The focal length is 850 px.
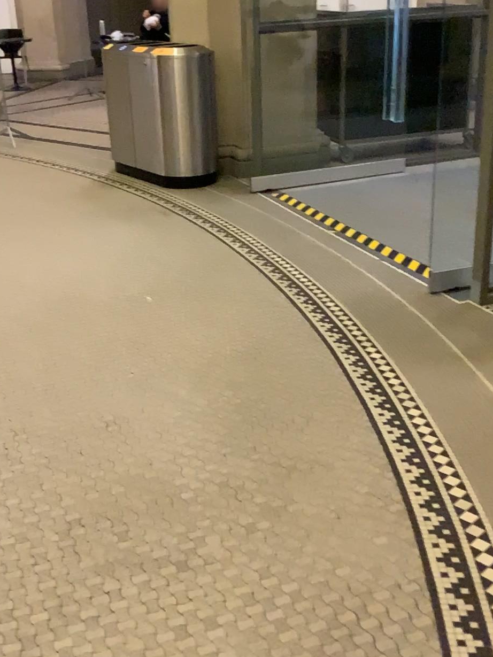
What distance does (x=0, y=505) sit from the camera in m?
2.63

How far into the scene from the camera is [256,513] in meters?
2.57

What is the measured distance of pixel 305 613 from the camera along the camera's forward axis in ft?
7.10

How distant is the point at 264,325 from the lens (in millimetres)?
3880

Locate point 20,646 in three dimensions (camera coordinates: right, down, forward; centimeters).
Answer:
(-55, 77, 209)

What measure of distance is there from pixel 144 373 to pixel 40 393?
42cm

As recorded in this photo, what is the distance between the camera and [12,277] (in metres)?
4.54

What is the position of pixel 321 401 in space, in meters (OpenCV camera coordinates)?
(0.28, 0.27, 3.20)

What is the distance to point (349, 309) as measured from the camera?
4021mm

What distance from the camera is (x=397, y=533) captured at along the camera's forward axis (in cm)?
245

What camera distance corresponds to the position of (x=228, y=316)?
398cm

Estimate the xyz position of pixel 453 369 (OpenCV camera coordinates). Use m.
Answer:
(0.82, 0.16, 3.41)

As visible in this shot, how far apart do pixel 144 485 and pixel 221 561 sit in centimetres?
46

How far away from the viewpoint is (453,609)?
84.8 inches
